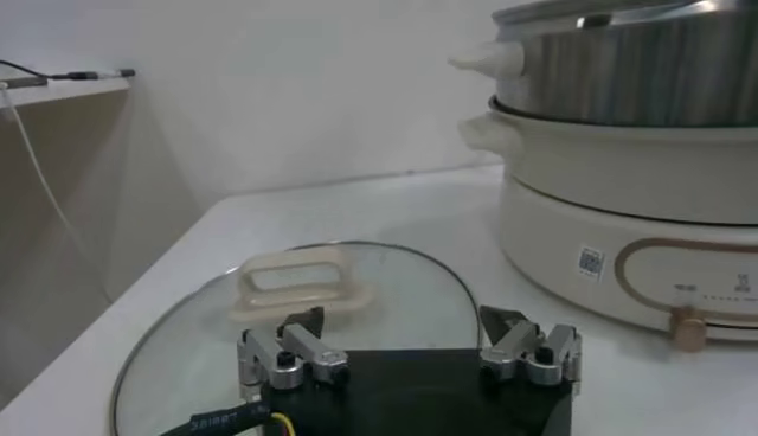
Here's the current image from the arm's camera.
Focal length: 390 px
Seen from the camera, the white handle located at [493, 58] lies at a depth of 27.7 cm.
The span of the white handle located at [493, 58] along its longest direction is 5.6 cm.
